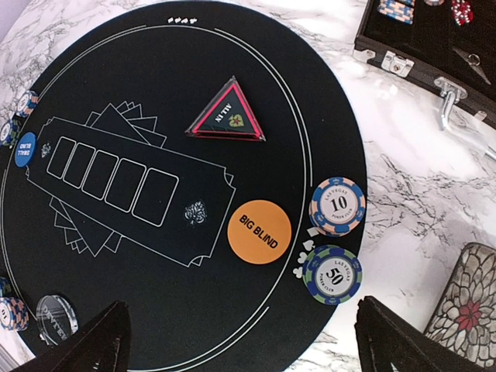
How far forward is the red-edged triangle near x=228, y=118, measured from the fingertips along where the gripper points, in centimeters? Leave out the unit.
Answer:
16.6
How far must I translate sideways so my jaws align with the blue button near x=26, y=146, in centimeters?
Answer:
left: 28.4
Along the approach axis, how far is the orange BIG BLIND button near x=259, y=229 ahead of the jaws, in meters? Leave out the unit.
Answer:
0.104
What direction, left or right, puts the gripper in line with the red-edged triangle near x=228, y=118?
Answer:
left
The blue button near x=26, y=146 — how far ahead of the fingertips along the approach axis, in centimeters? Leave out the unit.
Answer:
20.6
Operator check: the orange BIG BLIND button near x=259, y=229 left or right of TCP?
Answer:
right
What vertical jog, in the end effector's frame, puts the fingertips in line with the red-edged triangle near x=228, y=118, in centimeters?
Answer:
up: 4.0
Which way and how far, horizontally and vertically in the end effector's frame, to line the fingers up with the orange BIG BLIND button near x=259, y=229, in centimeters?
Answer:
right: 1.3 and down: 3.1
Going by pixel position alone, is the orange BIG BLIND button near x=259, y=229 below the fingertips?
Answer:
no
